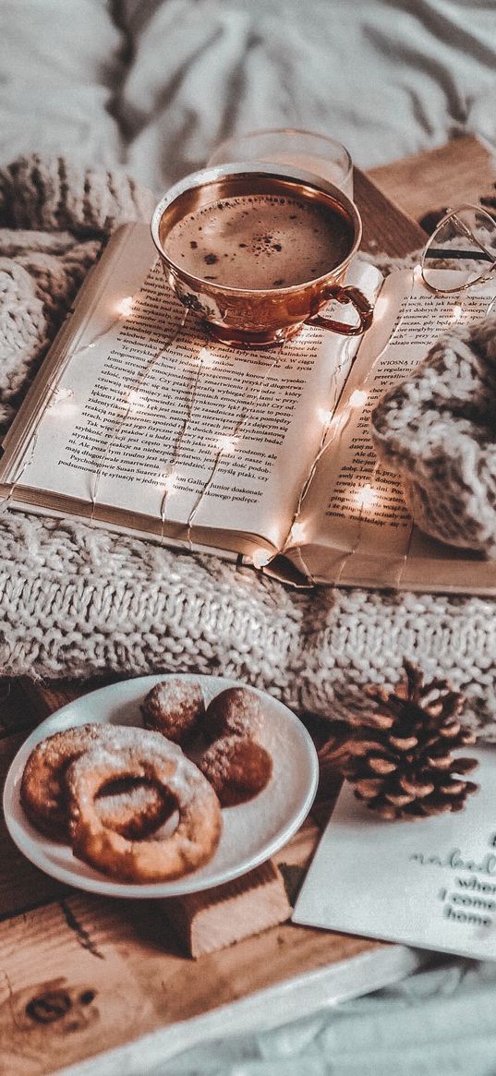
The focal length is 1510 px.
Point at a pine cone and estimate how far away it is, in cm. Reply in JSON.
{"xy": [411, 750], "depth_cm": 65.1}
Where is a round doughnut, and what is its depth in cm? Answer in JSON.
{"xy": [54, 774], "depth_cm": 63.2}
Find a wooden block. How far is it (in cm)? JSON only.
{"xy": [229, 911], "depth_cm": 62.3}
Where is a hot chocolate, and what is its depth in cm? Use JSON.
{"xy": [260, 240], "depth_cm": 80.9}
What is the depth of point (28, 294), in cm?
83.2
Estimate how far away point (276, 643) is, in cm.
71.0
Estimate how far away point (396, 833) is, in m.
0.653
